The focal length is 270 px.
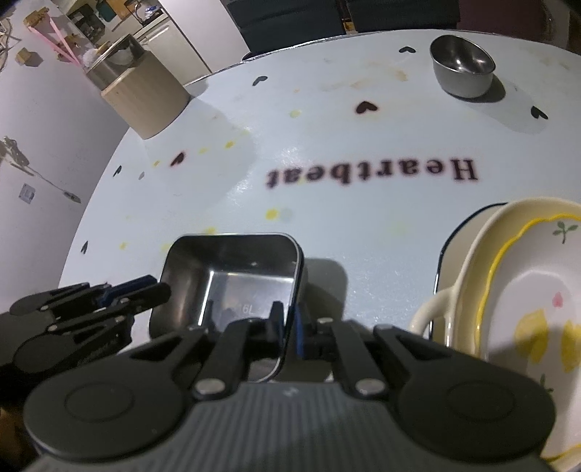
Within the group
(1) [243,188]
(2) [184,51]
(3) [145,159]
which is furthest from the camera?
(2) [184,51]

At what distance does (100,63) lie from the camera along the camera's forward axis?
0.296 m

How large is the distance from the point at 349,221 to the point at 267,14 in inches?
31.77

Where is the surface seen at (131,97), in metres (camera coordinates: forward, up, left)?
(0.367, 0.265, 0.282)

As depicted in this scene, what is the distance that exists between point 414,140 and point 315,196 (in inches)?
4.62

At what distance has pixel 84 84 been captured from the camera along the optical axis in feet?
2.266

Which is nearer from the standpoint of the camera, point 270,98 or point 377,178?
point 377,178

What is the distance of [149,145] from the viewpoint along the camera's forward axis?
0.453m

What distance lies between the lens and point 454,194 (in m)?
0.201

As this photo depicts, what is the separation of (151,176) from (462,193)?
0.431m

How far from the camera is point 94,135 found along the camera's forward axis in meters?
0.798

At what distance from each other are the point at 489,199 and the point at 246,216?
23.4cm

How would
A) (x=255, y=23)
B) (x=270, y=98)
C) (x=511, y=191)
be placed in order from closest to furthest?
1. (x=511, y=191)
2. (x=270, y=98)
3. (x=255, y=23)

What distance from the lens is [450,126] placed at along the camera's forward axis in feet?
0.743

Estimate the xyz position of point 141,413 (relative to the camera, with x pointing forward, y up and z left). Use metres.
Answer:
(0.044, -0.036, 0.032)

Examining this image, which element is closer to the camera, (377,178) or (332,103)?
(377,178)

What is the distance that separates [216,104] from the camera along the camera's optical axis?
0.411m

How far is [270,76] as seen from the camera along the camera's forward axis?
1.262 feet

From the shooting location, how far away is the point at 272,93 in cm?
35.7

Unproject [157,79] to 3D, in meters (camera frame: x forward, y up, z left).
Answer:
(0.380, 0.304, 0.242)

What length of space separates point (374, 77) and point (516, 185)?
226 millimetres

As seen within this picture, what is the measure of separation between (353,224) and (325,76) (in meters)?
0.249

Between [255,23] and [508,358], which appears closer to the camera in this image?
[508,358]
